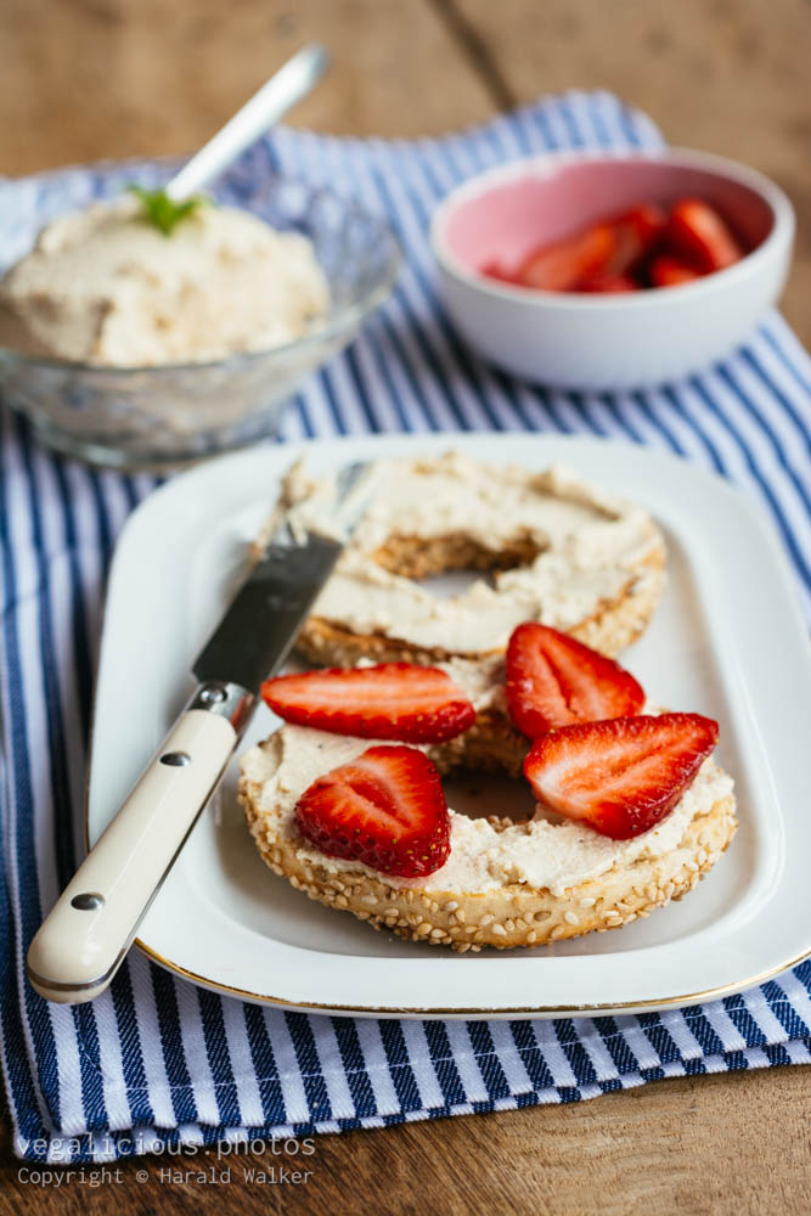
Query: the red strawberry at (373, 702) vs the mint leaf garnish at (164, 208), which is further away
Result: mint leaf garnish
Query: how far between the red strawberry at (373, 702) and the sesame seed bagel at (491, 894)
Report lengths in m.
Result: 0.059
Query: Quick one: depth of the sesame seed bagel at (491, 894)? Report lengths in m.
Result: 0.405
Query: Between the white ceramic bowl at (612, 319) and the mint leaf garnish at (164, 208), what's the distance? Report lengths in m.
Result: 0.148
Query: Estimate the distance from the camera to the butter knife at (187, 759). Report lengths in m.
Result: 0.416
